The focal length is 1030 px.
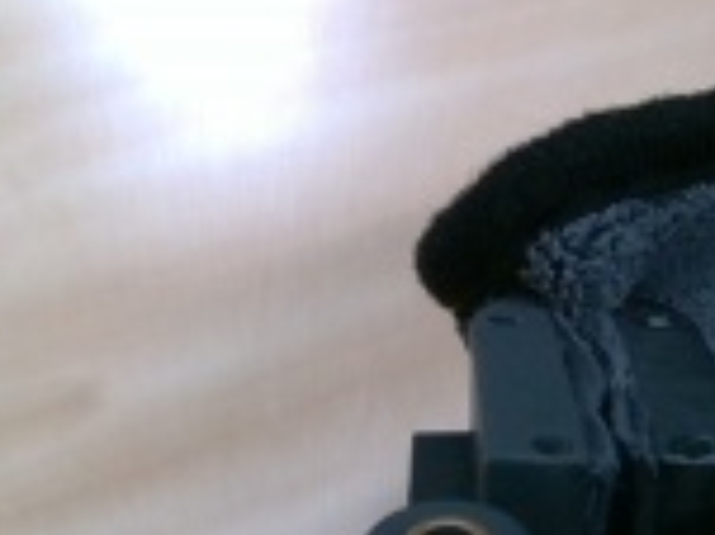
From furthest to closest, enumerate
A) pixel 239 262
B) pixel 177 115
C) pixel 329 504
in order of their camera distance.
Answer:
pixel 177 115
pixel 239 262
pixel 329 504

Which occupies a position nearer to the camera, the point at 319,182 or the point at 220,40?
the point at 319,182

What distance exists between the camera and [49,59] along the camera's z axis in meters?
0.217

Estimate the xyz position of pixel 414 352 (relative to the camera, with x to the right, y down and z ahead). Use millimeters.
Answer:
(10, 15, 176)

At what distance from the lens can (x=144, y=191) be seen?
0.197 m

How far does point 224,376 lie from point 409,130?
0.217 ft

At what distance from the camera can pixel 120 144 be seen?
20.3 cm

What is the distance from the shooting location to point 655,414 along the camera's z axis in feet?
0.272

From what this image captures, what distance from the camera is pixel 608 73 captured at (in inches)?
8.68

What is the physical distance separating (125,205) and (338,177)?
0.039 m

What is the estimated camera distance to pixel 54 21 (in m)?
0.224

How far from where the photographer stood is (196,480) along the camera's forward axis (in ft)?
0.529

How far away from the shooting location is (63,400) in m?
0.170

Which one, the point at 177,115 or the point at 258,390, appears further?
the point at 177,115

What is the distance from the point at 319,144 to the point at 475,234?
9.0 centimetres

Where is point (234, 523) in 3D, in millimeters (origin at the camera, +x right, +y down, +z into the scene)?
(-18, 39, 157)

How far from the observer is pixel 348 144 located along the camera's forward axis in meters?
0.205

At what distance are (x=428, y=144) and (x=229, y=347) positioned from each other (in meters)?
0.060

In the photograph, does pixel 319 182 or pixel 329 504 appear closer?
pixel 329 504

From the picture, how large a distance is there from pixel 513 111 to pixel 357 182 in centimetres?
3.8

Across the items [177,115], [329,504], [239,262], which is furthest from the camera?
[177,115]

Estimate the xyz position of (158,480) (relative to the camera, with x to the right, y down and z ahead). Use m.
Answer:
(-0.030, 0.033, 0.161)

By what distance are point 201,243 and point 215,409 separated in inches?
1.35
